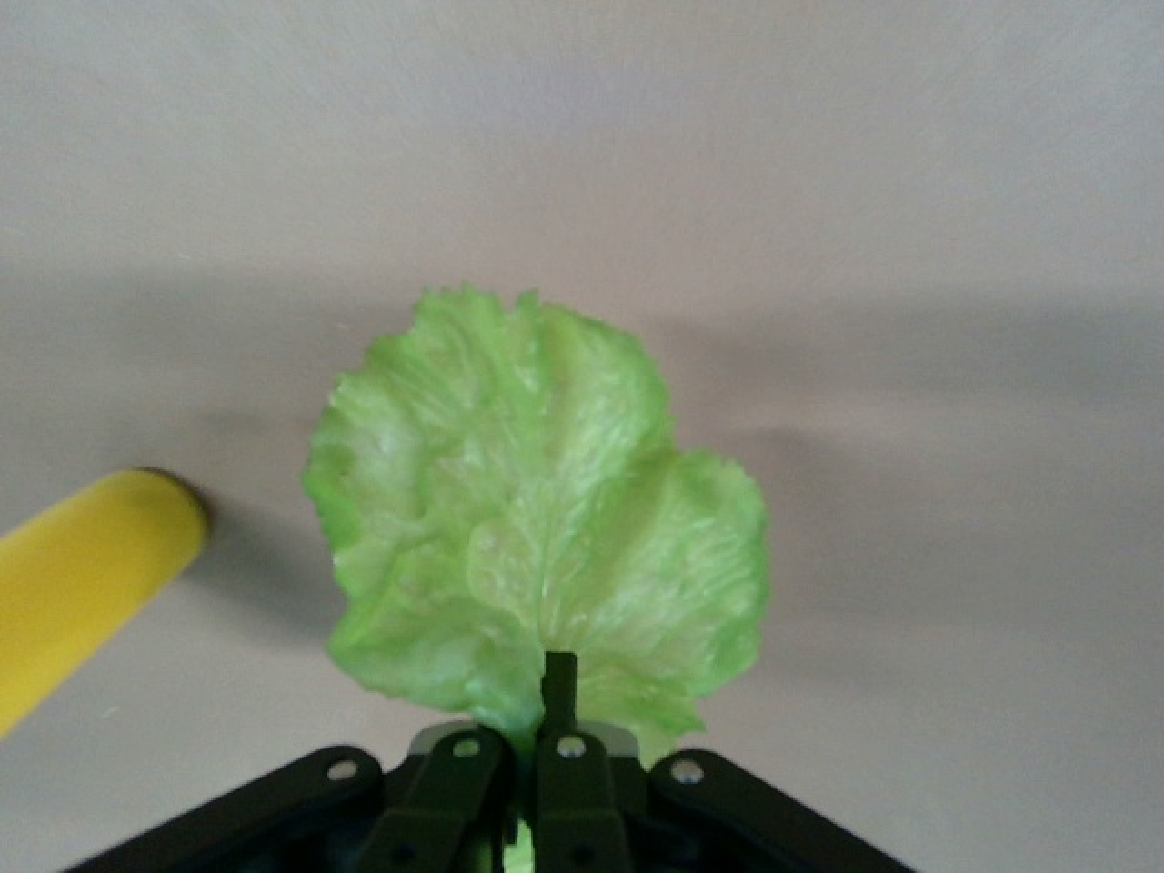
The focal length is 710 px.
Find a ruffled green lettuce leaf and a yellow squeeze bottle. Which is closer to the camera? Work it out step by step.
Ruffled green lettuce leaf: at (515, 510), depth ≈ 13.7 cm
Yellow squeeze bottle: at (82, 564), depth ≈ 23.0 cm
Compare the depths: 13.7 < 23.0
Answer: ruffled green lettuce leaf
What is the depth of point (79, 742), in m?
0.343
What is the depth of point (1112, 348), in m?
0.229
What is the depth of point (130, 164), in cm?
24.0
